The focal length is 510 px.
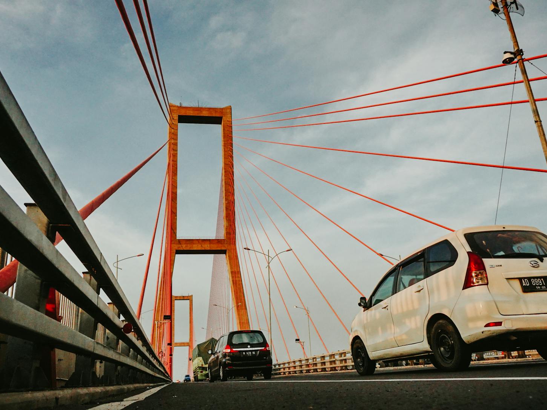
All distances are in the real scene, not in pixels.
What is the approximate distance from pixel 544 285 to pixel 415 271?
5.60 ft

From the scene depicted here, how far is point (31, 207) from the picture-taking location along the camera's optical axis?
8.99ft

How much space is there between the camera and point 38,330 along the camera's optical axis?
7.19ft

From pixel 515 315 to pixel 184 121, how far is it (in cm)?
2560

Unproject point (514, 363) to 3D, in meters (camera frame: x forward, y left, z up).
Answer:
(8.37, -3.90, -2.57)

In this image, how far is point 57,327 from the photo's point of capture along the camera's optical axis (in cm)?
253

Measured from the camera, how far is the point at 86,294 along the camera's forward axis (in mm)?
3227

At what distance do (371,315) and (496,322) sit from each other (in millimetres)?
2727

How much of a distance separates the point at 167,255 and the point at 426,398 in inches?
1042

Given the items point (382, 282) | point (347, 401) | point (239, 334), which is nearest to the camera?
point (347, 401)

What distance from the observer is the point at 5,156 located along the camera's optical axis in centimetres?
208

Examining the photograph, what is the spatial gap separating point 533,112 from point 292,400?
45.2ft

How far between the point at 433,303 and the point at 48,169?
5187 millimetres

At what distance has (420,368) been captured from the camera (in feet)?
34.4

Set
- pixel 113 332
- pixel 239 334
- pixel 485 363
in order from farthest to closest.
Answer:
1. pixel 239 334
2. pixel 485 363
3. pixel 113 332

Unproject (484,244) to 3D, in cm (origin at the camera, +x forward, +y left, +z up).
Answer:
(603, -246, -46)

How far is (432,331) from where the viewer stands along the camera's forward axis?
20.9ft

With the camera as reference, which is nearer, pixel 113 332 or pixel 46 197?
pixel 46 197

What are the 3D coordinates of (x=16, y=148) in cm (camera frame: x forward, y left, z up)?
(203, 105, 23)

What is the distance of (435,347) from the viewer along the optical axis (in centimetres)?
633

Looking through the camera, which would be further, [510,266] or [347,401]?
[510,266]

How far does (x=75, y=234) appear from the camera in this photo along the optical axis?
2.99 m

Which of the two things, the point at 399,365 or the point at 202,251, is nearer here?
the point at 399,365
